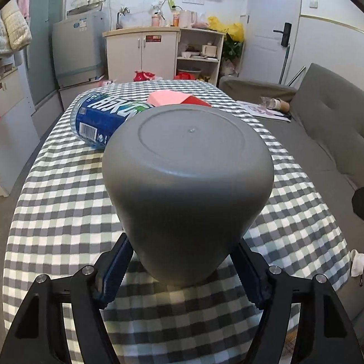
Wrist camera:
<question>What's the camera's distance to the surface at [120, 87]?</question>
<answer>39.5 cm.</answer>
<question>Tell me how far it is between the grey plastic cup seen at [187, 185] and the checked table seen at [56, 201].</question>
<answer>16.9 cm.</answer>
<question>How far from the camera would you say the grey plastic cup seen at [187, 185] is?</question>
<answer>4.9 cm.</answer>
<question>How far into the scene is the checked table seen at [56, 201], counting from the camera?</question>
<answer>14.8 cm.</answer>
